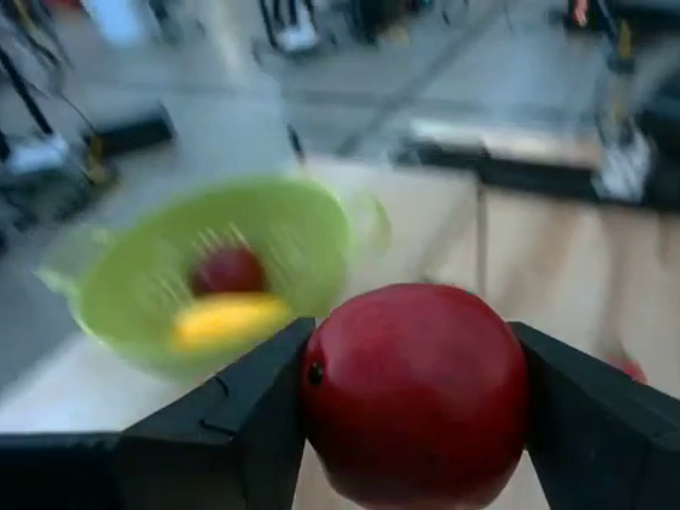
[request] Let me know the depth of the spot at 383,298. Measure in feet.
[reply] The spot at 383,298 sits about 0.3 feet away.
[request] How far off is the spot at 105,163 from whoever took this picture (feet)?
[reply] Close to 10.0 feet.
[request] For the log: distance between the round red fruit at 415,393 and the spot at 105,163 (feet)?
[reply] ~11.2 feet
[request] Distance of the round red fruit at 415,393 from camera < 0.2 feet?
[reply] No
[request] Depth reading at the spot at 359,71 (feet)?
[reply] Depth: 12.1 feet.
[request] Estimate, in the real 3D scene, the distance from the spot at 400,27 to the spot at 359,71. Measure in feet.
[reply] Close to 3.6 feet.
